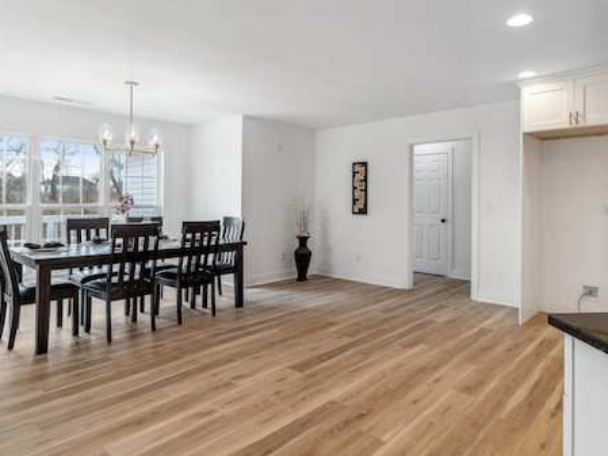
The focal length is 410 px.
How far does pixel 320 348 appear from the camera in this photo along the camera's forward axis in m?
3.53

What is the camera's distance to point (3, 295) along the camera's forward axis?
394 cm

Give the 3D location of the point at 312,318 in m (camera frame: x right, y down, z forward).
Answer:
(0.11, 0.94, 4.40)

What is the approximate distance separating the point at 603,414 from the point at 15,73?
17.0 feet

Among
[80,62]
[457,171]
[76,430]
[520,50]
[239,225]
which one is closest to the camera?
[76,430]

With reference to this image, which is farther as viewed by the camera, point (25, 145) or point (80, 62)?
point (25, 145)

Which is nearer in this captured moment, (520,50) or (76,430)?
(76,430)

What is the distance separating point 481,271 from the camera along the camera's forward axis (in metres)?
4.93

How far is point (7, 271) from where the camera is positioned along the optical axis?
375 cm

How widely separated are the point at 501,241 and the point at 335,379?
2.95 metres

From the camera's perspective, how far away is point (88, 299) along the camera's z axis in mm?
4147

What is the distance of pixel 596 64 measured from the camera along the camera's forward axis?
10.6ft

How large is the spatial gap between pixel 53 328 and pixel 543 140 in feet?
17.6

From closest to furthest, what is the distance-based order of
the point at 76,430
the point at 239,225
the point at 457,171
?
the point at 76,430
the point at 239,225
the point at 457,171

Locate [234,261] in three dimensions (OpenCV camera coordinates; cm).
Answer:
(-77, 38, 495)

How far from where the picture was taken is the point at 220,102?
5159 millimetres

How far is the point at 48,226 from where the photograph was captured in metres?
5.71

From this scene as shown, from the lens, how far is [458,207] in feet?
21.3

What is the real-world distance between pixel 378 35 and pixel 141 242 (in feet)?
9.98

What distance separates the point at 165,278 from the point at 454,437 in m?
3.30

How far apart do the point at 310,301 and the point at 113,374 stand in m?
2.46

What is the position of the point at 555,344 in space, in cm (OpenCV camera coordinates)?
(218, 101, 340)

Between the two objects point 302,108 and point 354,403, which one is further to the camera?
point 302,108
